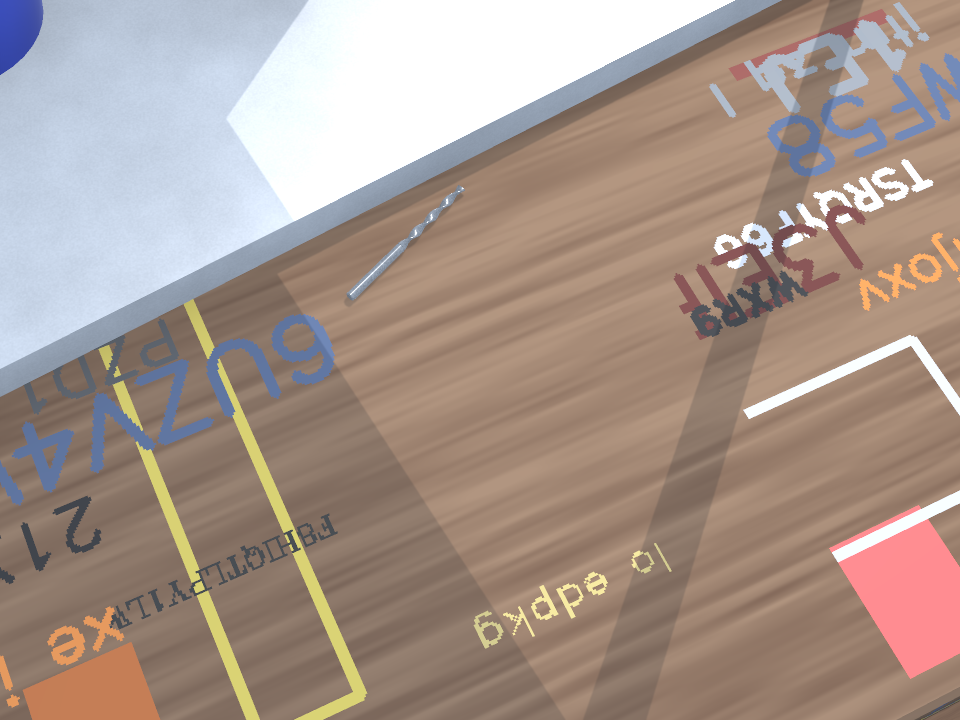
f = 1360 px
The z-distance from the camera to point 503,89 is 43.8 centimetres.
The z-distance from the camera to point 701,577 is 38.0 centimetres.
The z-distance from the camera to point 482,89 is 43.8 centimetres.
